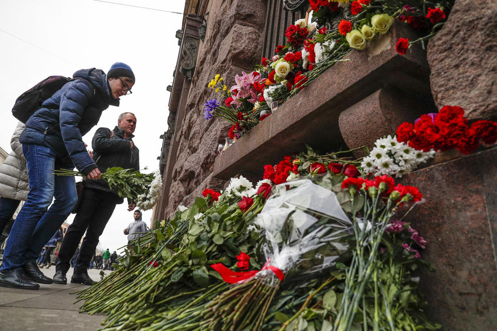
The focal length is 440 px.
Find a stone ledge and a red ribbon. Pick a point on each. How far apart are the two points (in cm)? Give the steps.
Stone ledge: pixel (327, 105), depth: about 181.9 cm
Red ribbon: pixel (244, 274), depth: about 132.4 cm
Offset in the image plane: about 67.1 cm
Depth offset = 181.9 - 132.4 = 49.5 cm
Straight-line distance = sqrt(offset in the image plane^2 + depth offset^2) = sqrt(67.1^2 + 49.5^2) = 83.4 cm
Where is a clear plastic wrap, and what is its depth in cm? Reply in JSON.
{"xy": [303, 229], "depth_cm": 135.0}
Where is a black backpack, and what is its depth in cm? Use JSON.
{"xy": [39, 95], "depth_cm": 273.9}
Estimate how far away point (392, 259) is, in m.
1.311
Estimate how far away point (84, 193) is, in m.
3.019
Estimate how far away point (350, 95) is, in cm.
173.3
